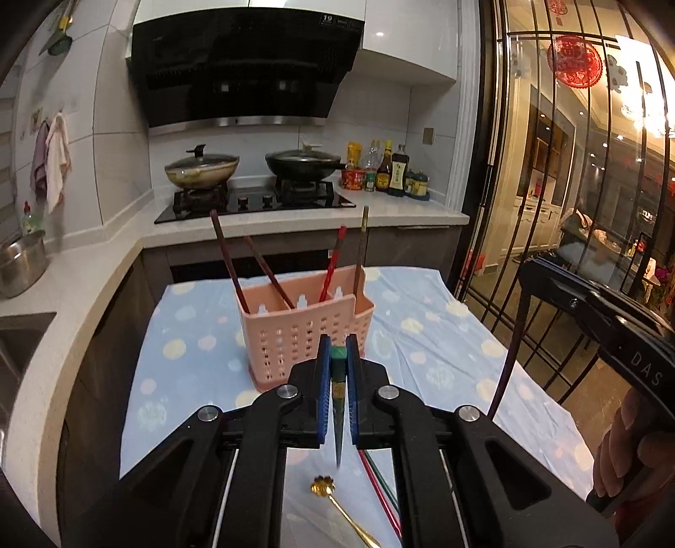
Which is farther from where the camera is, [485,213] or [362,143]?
[362,143]

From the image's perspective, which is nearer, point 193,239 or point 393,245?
point 193,239

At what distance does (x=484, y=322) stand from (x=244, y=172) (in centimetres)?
143.6

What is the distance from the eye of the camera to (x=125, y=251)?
0.546 metres

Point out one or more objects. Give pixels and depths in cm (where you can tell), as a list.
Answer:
- counter (519, 404): 32.1 cm
- pink utensil holder (310, 337): 31.7 cm
- red chopstick (379, 493): 21.6 cm
- gold flower-headed spoon (325, 489): 21.5 cm
- blue spotted cloth (194, 350): 37.8 cm
- green chopstick (337, 404)

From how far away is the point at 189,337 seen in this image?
401mm

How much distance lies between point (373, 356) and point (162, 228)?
750 millimetres

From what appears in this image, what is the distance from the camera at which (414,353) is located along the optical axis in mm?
431

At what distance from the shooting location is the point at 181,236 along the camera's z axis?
0.690 metres

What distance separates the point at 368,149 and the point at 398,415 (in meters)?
1.512

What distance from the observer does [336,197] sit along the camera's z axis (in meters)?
1.078

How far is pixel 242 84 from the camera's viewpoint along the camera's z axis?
0.849m

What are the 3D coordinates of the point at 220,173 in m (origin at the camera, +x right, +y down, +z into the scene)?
(-0.443, -0.377, 0.856)

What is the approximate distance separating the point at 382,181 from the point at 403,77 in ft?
2.060

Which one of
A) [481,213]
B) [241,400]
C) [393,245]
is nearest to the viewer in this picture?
[241,400]

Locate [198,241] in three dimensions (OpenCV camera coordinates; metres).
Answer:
(-0.439, -0.101, 0.730)

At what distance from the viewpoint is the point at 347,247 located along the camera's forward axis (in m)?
0.951

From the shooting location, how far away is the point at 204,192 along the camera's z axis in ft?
3.059
